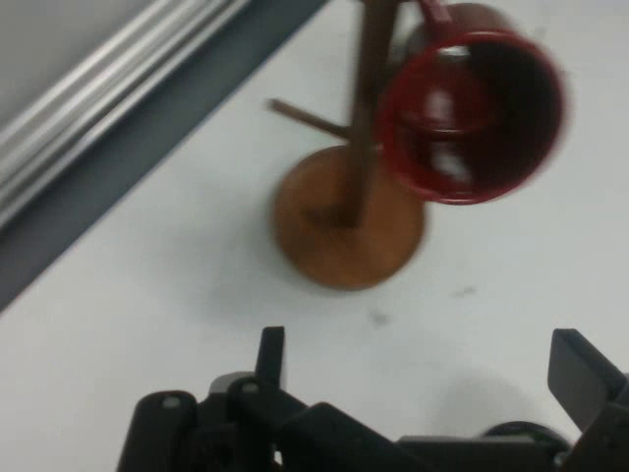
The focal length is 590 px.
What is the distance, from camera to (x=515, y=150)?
35.6 centimetres

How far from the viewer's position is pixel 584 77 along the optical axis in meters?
0.65

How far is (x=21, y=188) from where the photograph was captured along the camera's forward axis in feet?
2.03

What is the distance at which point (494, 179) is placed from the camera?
357mm

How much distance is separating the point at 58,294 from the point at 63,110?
211mm

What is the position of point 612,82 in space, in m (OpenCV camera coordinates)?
(0.318, -0.164, 0.642)

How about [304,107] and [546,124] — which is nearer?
[546,124]

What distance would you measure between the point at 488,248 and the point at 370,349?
15.0 centimetres

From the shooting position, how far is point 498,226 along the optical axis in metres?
0.56

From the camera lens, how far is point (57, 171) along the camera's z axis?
0.64 meters

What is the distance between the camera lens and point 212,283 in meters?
0.54

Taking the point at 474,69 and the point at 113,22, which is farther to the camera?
the point at 113,22

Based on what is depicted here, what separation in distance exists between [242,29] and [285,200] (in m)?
0.27

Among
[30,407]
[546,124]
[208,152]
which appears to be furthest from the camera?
[208,152]

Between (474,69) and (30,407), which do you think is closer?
(474,69)

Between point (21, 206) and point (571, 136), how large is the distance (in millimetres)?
572

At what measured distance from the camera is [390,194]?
56.4 cm

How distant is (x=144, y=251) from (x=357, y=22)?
35.3cm

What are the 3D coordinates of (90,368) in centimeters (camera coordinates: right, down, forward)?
(-18.9, 11.2, 50.6)

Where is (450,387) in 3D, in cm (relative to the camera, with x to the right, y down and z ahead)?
(11.3, 12.8, 49.9)

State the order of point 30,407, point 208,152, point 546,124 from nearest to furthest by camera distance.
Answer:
1. point 546,124
2. point 30,407
3. point 208,152

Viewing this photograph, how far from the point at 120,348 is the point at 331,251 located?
202 millimetres

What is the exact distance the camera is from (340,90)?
2.089 ft
